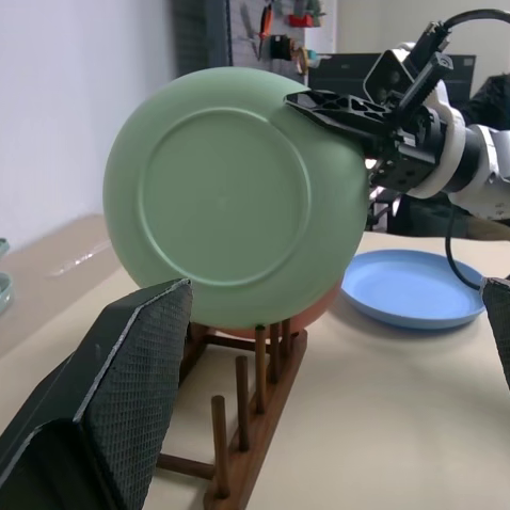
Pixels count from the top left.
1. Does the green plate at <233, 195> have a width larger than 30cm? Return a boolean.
False
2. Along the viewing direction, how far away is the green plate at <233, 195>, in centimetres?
The camera is 27.2cm from the green plate at <233, 195>.
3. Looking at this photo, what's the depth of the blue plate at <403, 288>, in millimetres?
558mm.
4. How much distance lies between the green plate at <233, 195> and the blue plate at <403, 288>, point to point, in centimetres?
They're about 34.8cm apart.
